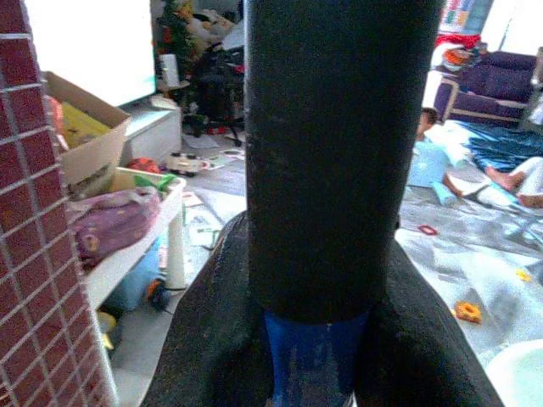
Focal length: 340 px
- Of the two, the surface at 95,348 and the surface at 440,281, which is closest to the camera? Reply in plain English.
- When the surface at 95,348 and the surface at 440,281 are compared by distance to the camera, the closer is the surface at 95,348.
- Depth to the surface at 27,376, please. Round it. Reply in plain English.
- The z-distance from the camera to the surface at 27,376 is 43 centimetres.
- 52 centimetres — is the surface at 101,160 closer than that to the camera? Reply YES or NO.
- NO.
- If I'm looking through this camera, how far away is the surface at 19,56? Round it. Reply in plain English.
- Seen from the camera, the surface at 19,56 lies at a depth of 34 centimetres.
